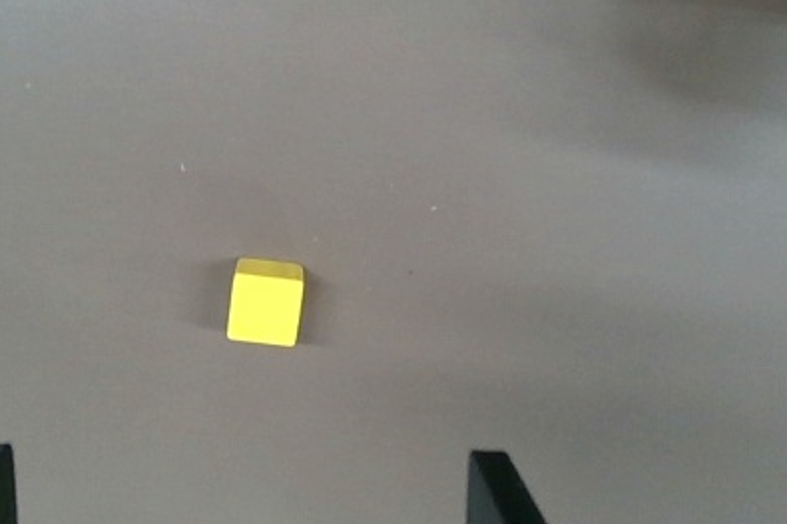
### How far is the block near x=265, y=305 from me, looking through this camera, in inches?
21.4 in.

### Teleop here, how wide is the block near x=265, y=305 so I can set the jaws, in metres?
0.052 m.

